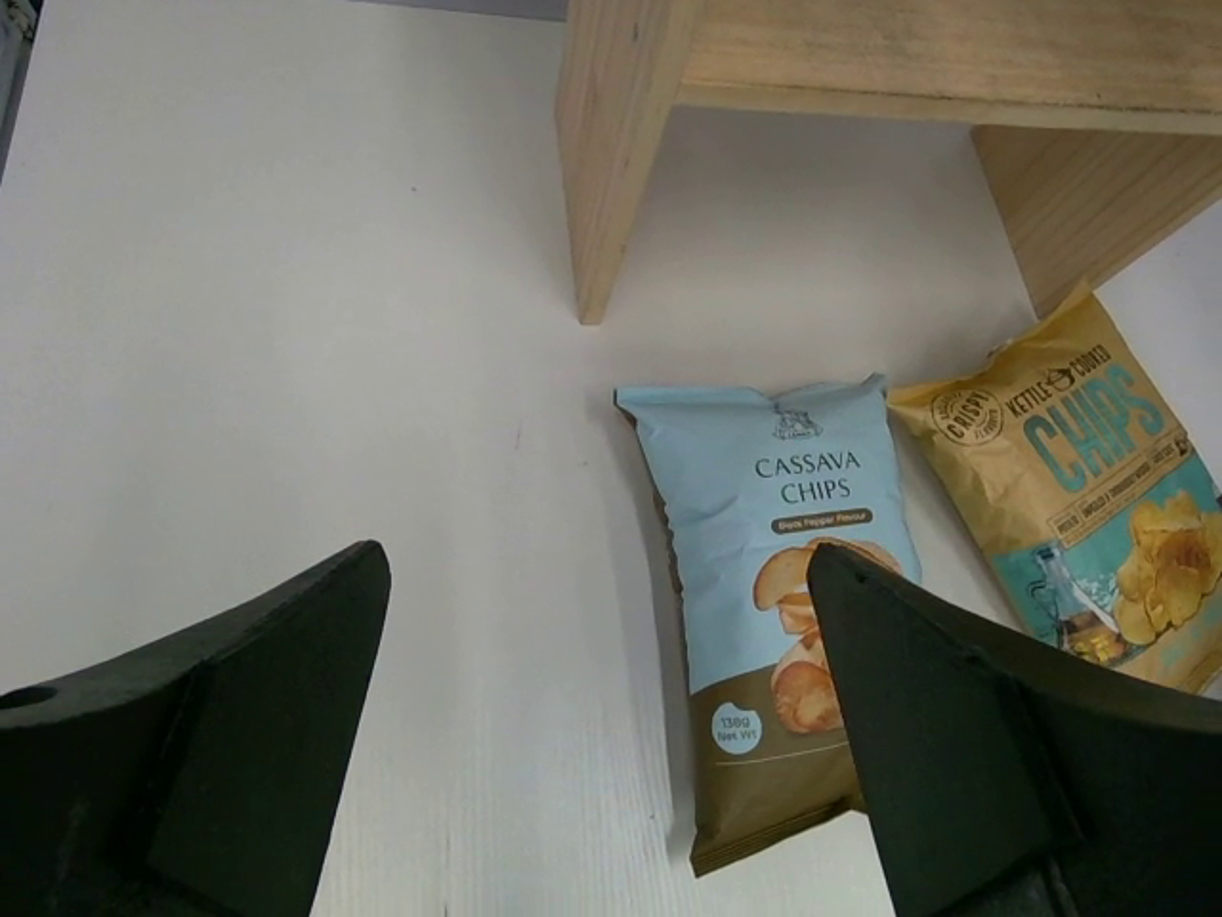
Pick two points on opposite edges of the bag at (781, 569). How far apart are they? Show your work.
Real size: about 25.3 cm
Edge pixels: (753, 390), (822, 820)
Size in the image = sqrt((822 - 753)^2 + (820 - 390)^2) = 436 px
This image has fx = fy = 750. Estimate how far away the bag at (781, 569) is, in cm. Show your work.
Depth = focal length * real size / size in the image = 750 * 25.3 / 436 = 43.5 cm
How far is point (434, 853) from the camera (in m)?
0.399
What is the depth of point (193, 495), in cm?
44.1
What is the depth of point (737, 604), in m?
0.404
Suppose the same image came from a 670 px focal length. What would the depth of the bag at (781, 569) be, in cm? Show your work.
Depth = focal length * real size / size in the image = 670 * 25.3 / 436 = 38.9 cm
